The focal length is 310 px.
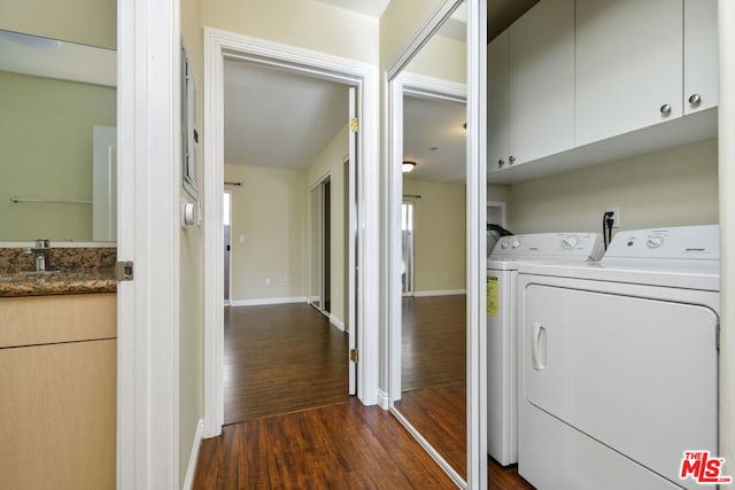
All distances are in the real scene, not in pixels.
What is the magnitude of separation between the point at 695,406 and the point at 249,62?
2495 millimetres

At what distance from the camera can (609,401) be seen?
1.05 metres

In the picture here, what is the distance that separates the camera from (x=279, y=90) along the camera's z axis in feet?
9.22

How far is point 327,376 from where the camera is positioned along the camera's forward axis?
8.12ft

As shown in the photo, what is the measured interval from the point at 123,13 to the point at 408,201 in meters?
1.59

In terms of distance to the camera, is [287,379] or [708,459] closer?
[708,459]

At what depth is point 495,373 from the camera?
1480 millimetres

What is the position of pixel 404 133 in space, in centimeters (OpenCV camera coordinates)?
(24, -73, 199)

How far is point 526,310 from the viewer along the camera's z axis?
1.38m

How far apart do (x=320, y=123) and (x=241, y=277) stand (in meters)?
3.13

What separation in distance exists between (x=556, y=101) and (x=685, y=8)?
50 cm

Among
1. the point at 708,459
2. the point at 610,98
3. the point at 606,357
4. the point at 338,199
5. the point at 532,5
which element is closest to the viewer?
the point at 708,459

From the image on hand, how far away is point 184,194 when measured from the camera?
121 centimetres

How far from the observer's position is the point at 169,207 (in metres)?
0.99

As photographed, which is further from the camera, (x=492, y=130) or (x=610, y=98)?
(x=492, y=130)

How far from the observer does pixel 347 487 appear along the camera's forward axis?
1.34 meters

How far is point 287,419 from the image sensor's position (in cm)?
187

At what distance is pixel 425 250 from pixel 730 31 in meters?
1.60

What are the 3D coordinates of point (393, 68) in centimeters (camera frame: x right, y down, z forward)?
(16, -111, 193)

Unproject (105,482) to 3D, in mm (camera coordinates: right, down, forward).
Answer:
(-837, 758, 977)

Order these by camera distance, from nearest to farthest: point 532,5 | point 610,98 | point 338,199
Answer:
point 610,98 < point 532,5 < point 338,199

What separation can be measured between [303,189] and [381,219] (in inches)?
158

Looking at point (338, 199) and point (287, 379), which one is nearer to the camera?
point (287, 379)
